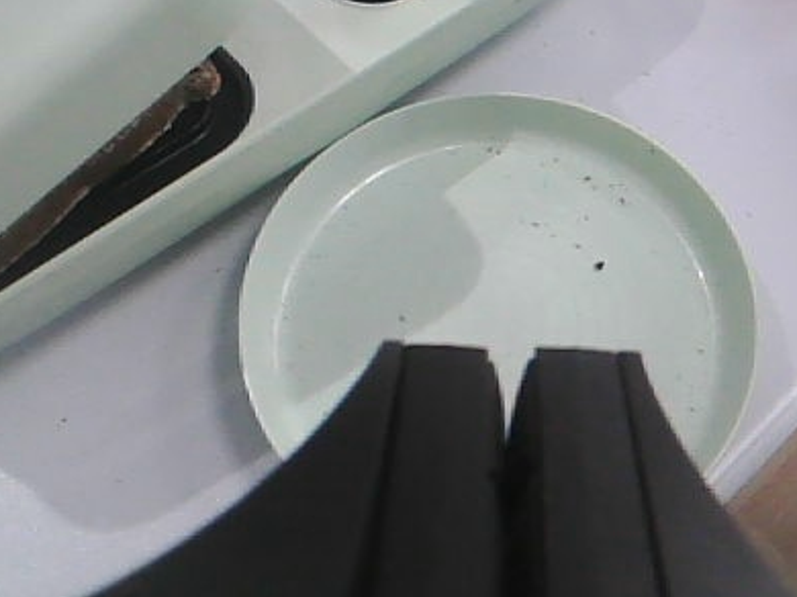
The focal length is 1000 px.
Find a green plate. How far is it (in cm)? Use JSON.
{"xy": [507, 225], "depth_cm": 39.3}
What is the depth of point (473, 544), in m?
0.081
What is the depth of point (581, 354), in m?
0.111
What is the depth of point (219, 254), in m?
0.384
